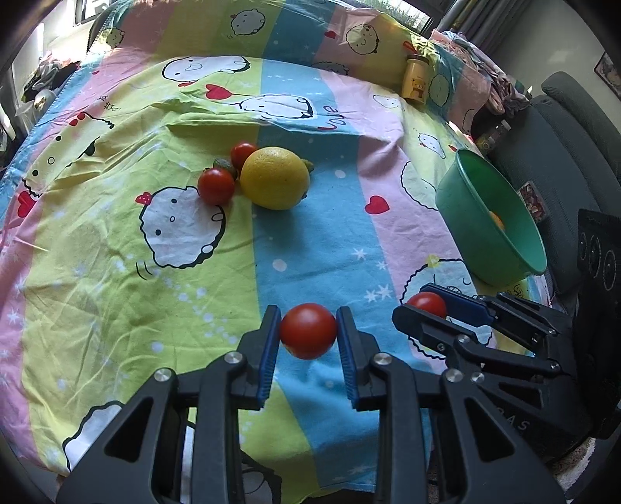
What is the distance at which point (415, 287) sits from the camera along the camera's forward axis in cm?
20.7

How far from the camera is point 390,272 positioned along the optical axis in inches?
8.34

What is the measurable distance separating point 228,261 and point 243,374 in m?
0.114

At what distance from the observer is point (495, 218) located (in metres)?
0.245

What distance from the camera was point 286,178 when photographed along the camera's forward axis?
0.567 feet

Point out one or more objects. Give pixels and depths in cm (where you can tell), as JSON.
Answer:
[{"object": "red tomato", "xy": [307, 330], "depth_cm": 10.5}, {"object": "dark chair", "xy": [563, 136]}, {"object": "big yellow lemon", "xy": [274, 177], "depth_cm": 17.0}, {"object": "yellow bear jar", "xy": [415, 80], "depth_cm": 43.6}, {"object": "cartoon-print sheet", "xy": [311, 240], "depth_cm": 20.4}]

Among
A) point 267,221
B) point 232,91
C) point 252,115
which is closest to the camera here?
point 267,221

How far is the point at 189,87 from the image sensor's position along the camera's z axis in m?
0.232

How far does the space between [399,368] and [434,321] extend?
5.9cm

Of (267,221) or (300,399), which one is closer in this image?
(300,399)

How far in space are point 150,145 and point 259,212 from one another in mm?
128

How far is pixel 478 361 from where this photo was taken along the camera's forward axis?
83mm

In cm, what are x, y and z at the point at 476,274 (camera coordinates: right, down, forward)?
(20.0, 2.5, 24.0)

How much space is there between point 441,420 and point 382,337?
12.5 centimetres

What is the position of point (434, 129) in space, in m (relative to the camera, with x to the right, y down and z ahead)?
(0.281, -0.284, 0.438)

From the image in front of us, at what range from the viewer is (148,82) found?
9.58 inches

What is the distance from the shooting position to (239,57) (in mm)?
337

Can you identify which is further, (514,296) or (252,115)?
(252,115)
